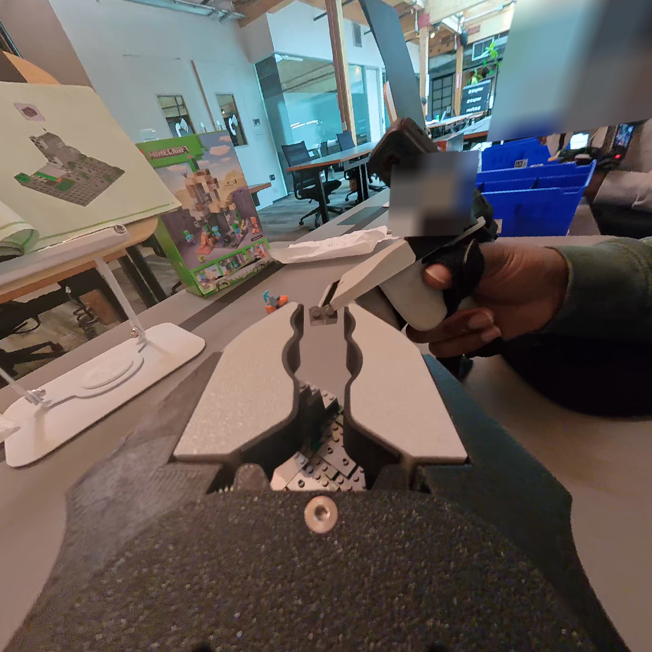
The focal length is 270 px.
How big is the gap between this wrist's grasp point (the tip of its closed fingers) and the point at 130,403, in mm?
313

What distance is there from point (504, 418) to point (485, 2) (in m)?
7.832

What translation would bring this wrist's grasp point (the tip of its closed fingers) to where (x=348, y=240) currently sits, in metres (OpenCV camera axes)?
(0.056, -0.194, 0.505)

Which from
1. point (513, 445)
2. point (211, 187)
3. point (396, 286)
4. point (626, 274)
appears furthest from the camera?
point (211, 187)

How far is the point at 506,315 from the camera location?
208mm

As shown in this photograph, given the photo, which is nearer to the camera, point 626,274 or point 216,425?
point 216,425

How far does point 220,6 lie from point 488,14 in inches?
185.03

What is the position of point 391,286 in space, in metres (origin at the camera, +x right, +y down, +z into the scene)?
(0.039, -0.024, 0.163)

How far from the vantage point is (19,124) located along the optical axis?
0.302 metres

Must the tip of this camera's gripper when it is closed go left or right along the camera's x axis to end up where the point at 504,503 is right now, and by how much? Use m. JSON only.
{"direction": "right", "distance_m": 0.037}

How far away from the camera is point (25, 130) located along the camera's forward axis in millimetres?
305

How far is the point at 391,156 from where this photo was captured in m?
0.219

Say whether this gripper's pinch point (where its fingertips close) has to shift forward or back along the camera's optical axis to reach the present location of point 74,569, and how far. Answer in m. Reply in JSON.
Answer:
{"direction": "back", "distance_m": 0.099}

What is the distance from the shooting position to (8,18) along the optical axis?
9.825ft

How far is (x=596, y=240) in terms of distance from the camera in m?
0.432

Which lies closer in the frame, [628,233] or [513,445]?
[513,445]

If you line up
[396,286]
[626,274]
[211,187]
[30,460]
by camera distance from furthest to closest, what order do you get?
[211,187] → [30,460] → [626,274] → [396,286]

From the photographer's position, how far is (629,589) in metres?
0.135

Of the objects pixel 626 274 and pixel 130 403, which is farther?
pixel 130 403

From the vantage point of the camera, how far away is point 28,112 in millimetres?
311

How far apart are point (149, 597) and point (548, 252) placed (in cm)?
26.0

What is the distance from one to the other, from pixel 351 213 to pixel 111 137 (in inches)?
34.28

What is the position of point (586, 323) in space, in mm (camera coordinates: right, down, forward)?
(191, -2, 200)

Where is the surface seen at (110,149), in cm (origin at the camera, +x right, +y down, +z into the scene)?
(-28.7, -23.6, 36.5)

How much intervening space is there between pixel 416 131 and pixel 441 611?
0.853 feet

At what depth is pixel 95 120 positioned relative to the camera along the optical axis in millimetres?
361

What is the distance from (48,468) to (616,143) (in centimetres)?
113.6
